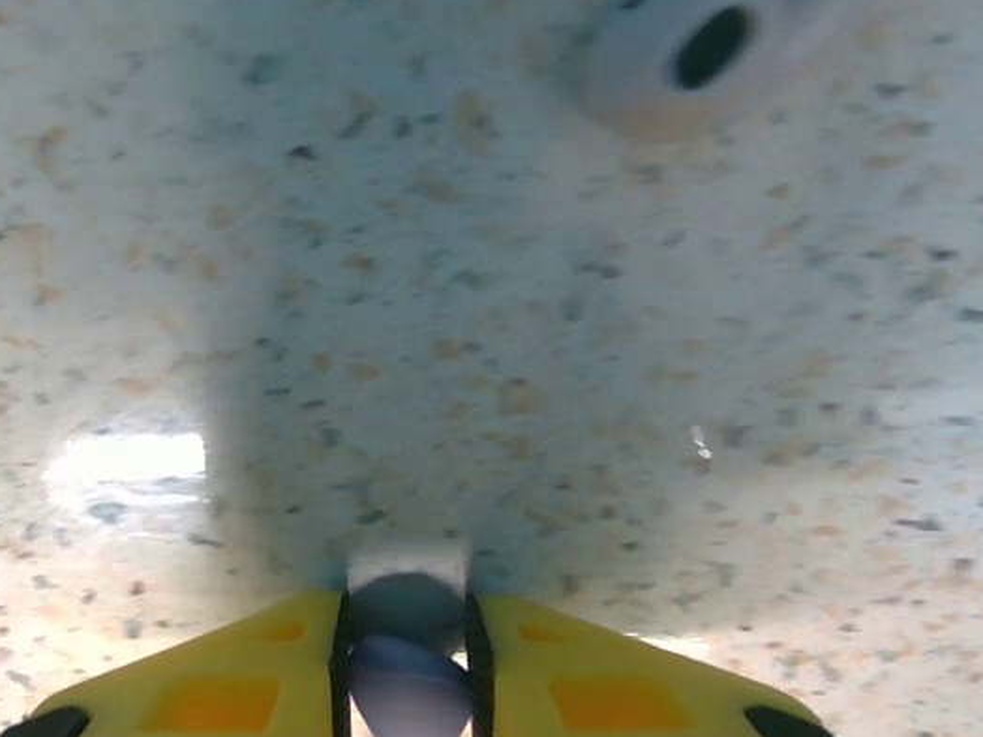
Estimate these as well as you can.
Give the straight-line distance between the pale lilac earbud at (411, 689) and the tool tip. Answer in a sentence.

Distance from the claw tips to the pale lilac earbud at (411, 689) is estimated at 0.8 centimeters.

